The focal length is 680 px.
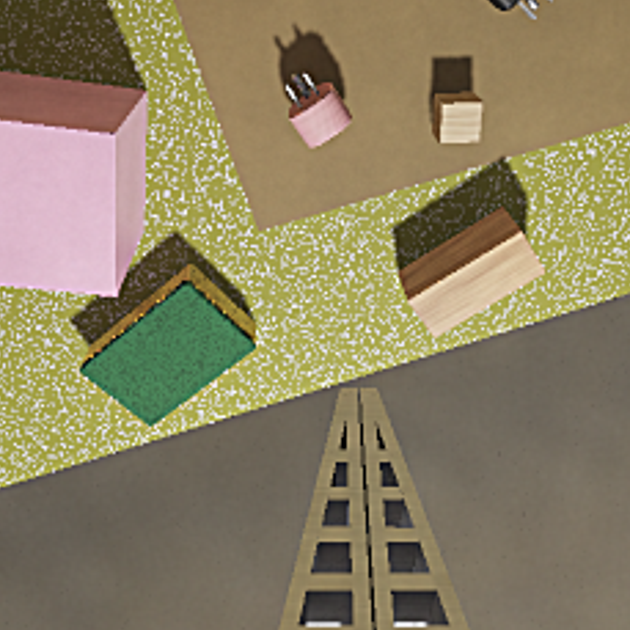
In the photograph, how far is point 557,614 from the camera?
0.630 m

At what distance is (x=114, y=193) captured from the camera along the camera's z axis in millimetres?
351

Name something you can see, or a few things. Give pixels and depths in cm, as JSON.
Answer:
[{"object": "block", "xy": [458, 116], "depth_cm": 41.0}, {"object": "box", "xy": [1, 177], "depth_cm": 34.4}, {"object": "sponge", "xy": [169, 348], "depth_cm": 47.7}, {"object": "charger", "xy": [317, 111], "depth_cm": 39.4}]

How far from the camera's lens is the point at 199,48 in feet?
1.333

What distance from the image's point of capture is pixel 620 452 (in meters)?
0.755
